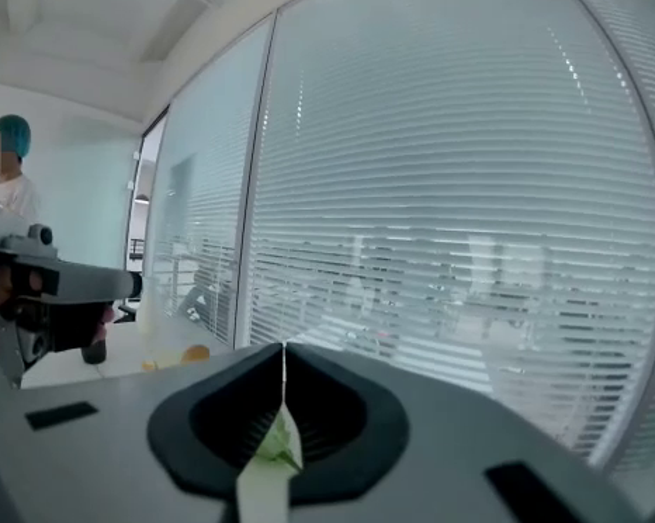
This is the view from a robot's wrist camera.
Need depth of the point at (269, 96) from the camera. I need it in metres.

roughly 0.631 m

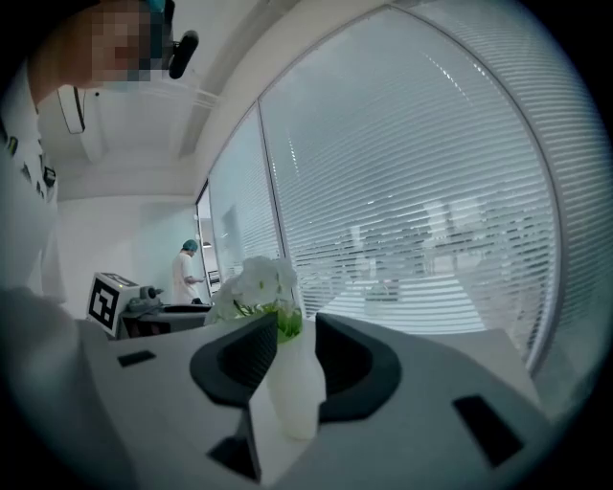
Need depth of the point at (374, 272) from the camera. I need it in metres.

roughly 0.493 m

